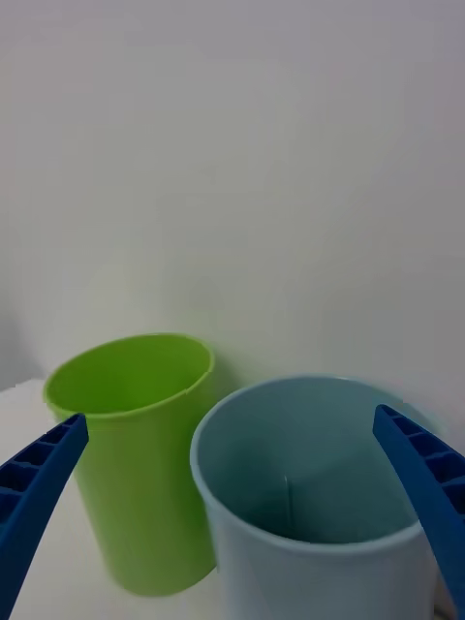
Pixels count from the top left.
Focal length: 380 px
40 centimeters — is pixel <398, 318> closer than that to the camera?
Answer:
yes
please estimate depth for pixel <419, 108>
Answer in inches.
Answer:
It's about 9.0 inches away.
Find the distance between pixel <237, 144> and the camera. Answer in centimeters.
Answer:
Looks like 32.0 centimeters.
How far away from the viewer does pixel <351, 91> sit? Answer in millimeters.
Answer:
Roughly 250 millimeters from the viewpoint.
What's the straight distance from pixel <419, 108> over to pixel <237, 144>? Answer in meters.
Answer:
roughly 0.143 meters
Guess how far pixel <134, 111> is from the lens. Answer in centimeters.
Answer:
Roughly 38.7 centimeters from the viewpoint.
